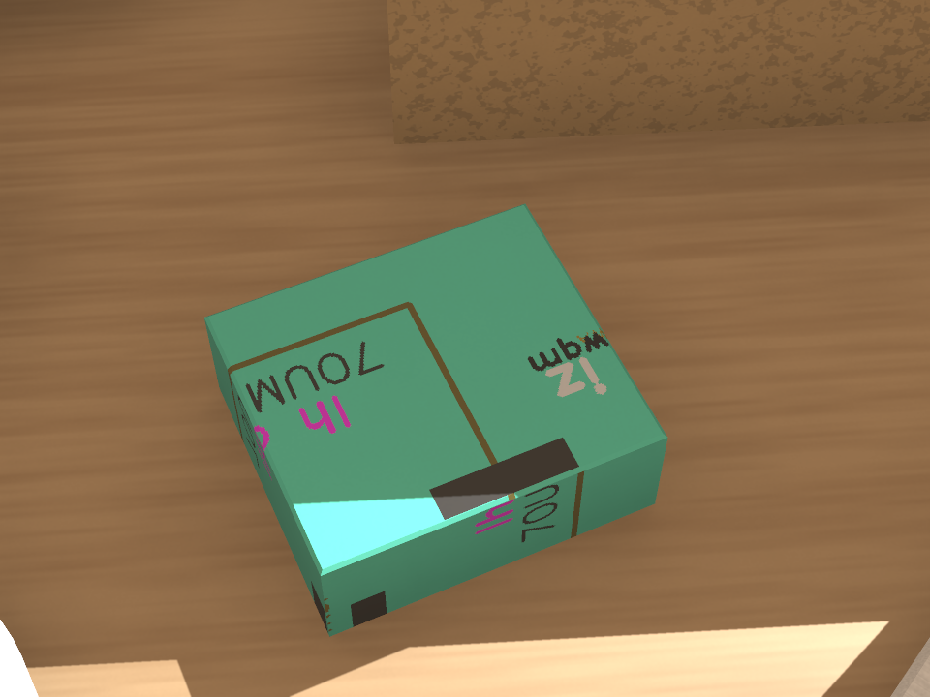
Q: What is the depth value of the box @ (434, 415)? Reply in plain English.
A: That's 0.351 m.
Q: How much is the distance from the point at (251, 209) to the box @ (434, 415)? Reply in plain English.
A: It's about 0.097 m.
Q: In three-dimensional space, how far apart are the point at (557, 447) and the point at (539, 665)? Reply in plain English.
A: I get 0.046 m.
Q: In this image, is the point at (222, 186) over 0.71 m away from the camera?
A: no
Q: Checking: how far is the point at (827, 88) from my camera right now? Reply in plain English.
A: Around 0.425 m.
